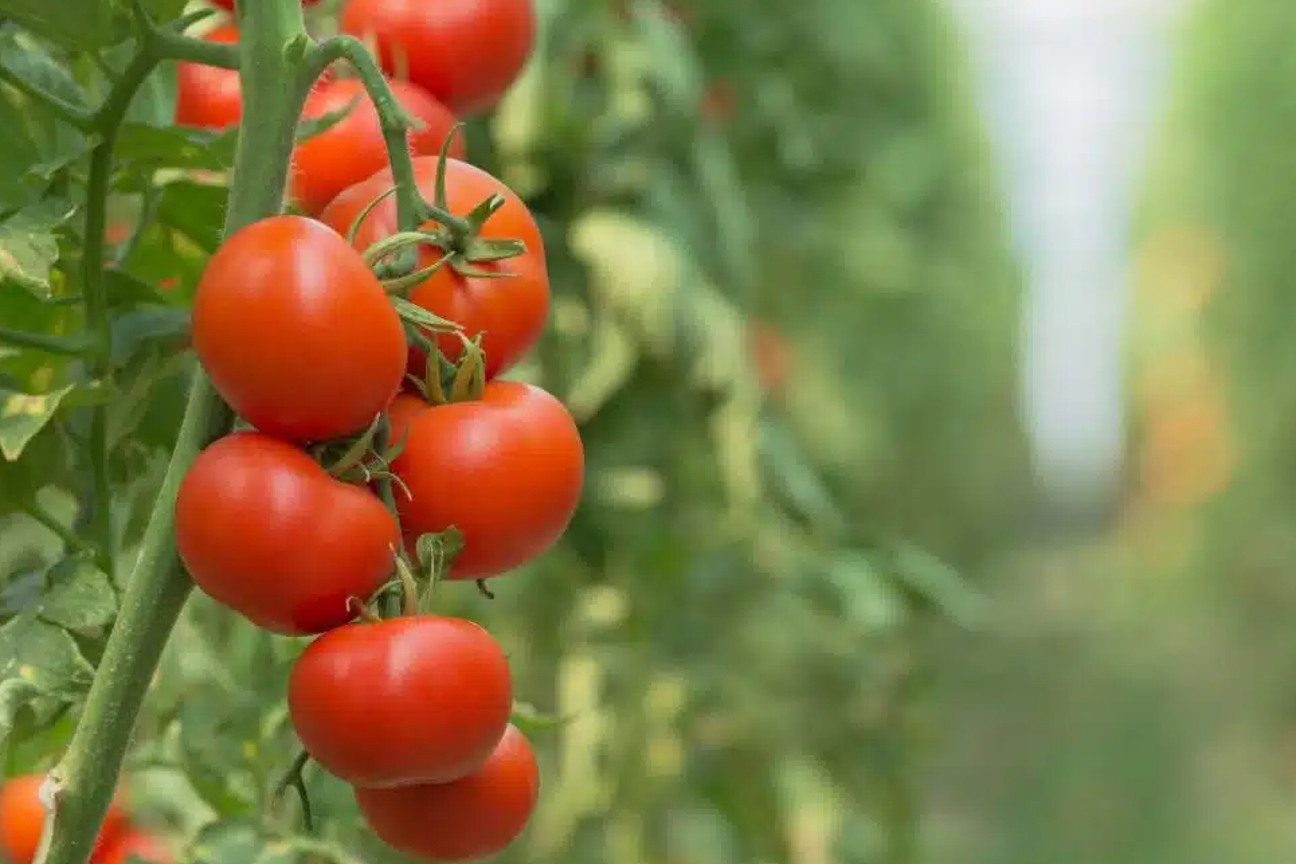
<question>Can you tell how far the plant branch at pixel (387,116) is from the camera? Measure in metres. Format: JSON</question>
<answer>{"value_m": 0.769}</answer>
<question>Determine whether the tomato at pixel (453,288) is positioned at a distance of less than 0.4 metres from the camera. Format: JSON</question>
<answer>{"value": false}</answer>
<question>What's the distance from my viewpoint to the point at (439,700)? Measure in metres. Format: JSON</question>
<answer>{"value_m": 0.761}</answer>
